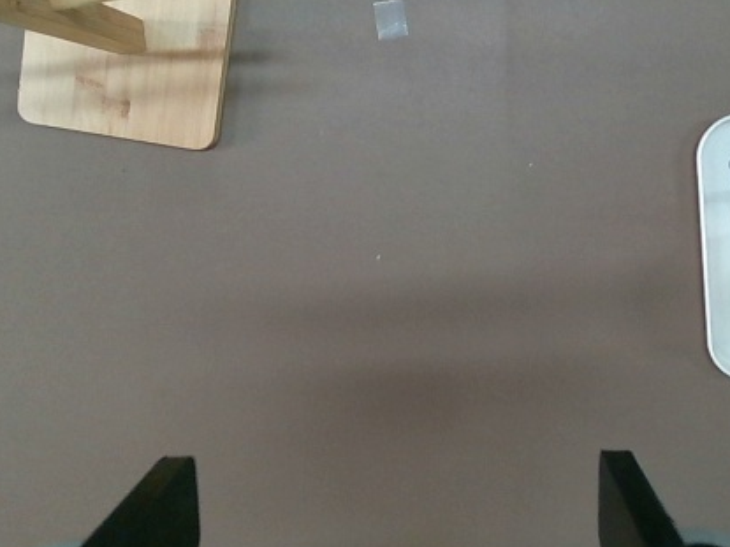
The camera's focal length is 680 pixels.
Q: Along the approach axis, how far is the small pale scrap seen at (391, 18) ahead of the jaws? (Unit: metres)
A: 0.397 metres.
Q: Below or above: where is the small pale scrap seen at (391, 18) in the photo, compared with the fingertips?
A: Above.
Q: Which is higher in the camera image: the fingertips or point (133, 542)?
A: The fingertips.
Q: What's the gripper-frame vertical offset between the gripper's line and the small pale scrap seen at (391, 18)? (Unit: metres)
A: Up: 0.182 metres.
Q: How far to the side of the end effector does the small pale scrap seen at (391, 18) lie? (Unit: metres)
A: Left: 0.034 metres.
